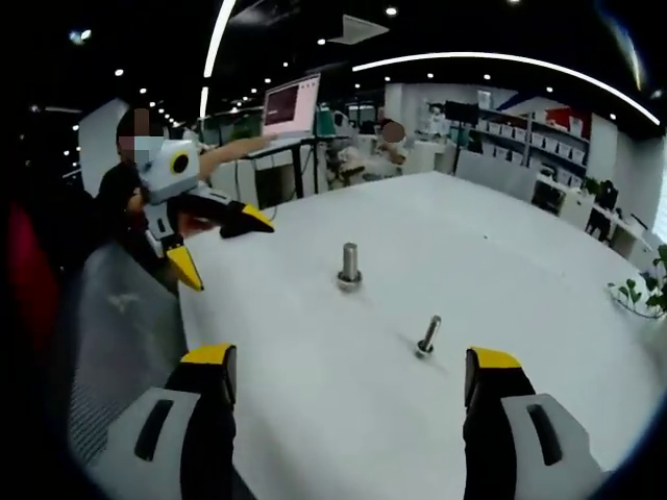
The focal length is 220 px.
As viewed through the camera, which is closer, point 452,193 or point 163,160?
point 163,160

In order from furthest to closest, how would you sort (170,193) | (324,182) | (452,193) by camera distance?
(324,182)
(452,193)
(170,193)

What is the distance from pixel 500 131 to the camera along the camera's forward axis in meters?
3.038

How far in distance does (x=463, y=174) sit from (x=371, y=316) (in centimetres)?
103.2

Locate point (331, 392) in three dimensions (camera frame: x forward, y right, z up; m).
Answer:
(0.186, -0.009, -0.134)

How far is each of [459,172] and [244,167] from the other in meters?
1.699

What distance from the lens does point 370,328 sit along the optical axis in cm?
25.3

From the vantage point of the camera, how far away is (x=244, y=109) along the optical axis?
4.237m

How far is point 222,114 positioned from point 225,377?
6070 mm

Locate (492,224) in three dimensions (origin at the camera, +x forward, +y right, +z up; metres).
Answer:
(0.503, 0.414, 0.082)

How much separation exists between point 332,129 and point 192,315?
1941mm

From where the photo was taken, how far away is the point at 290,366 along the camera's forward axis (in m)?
0.211

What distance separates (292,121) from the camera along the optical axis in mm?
706

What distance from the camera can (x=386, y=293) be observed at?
30.4 centimetres

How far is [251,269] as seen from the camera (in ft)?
1.177

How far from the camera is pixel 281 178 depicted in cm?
209.3

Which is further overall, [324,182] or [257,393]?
[324,182]

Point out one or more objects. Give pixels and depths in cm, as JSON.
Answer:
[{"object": "small bolt", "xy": [427, 335], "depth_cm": 20.3}, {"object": "large bolt", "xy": [349, 266], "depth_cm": 29.3}]
